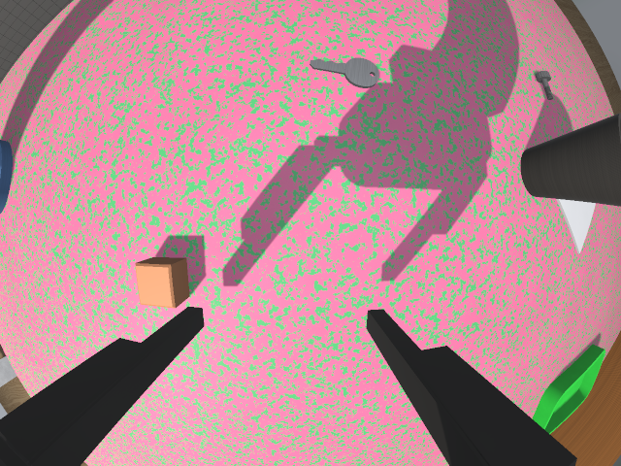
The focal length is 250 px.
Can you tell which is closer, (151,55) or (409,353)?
(409,353)

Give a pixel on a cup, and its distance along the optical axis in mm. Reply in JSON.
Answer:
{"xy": [570, 166], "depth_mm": 107}

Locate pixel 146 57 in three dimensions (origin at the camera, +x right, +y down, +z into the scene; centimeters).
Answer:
(-13.1, -13.9, 13.5)

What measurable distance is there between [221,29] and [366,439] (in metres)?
0.364

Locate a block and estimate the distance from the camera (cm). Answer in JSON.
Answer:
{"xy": [162, 282], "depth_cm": 12.4}

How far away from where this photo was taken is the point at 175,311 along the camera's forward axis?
152mm

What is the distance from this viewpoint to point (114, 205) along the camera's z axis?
14.3 centimetres

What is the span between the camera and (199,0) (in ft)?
0.438

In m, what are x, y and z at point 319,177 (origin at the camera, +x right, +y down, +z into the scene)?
(0.006, -0.034, 0.153)

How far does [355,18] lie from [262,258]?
19.6 centimetres

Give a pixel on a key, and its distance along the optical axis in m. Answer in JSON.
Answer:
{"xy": [351, 71], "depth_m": 0.146}

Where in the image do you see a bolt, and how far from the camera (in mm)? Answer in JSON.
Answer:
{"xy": [544, 79], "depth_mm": 149}

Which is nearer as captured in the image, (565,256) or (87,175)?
(87,175)

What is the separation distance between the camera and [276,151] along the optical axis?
14.9cm

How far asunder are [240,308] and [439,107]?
0.202 metres

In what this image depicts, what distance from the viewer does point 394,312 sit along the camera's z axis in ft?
0.534

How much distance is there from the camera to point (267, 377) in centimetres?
16.0

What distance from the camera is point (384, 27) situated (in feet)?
0.483

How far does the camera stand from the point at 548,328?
0.183 metres

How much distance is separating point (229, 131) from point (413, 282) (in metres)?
0.160
